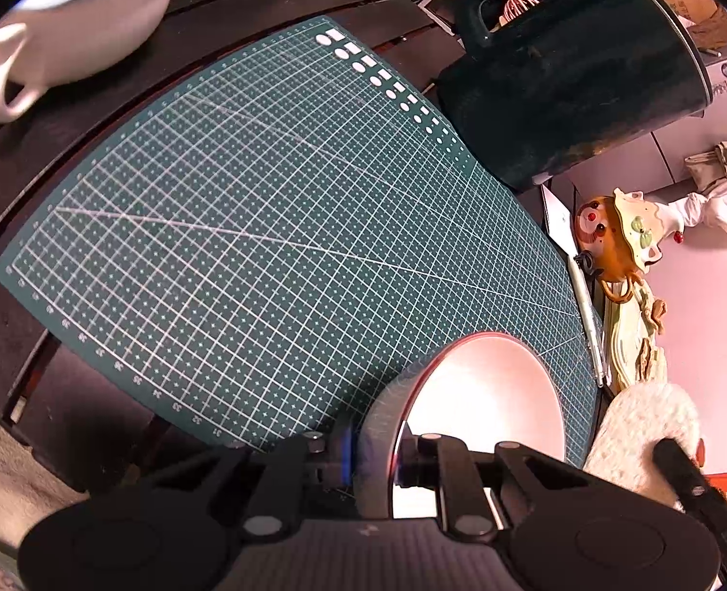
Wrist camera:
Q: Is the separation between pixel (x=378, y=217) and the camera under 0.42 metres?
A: Yes.
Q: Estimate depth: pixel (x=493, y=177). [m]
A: 0.303 metres.
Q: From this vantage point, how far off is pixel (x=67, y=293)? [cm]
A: 11.2 centimetres.
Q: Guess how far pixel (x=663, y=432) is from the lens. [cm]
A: 14.6 centimetres.
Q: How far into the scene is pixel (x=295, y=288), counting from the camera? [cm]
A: 17.2 centimetres.
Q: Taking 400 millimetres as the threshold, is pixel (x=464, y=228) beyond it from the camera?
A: No.
